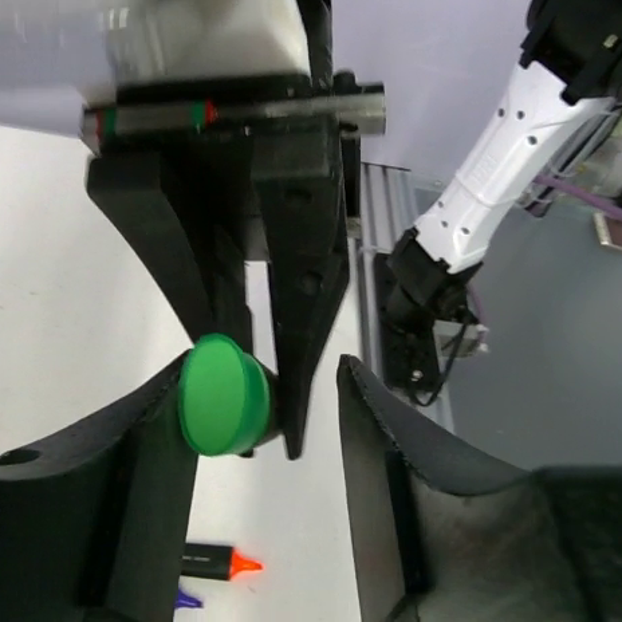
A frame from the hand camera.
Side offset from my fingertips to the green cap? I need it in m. left 0.009 metres
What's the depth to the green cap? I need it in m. roughly 0.112 metres
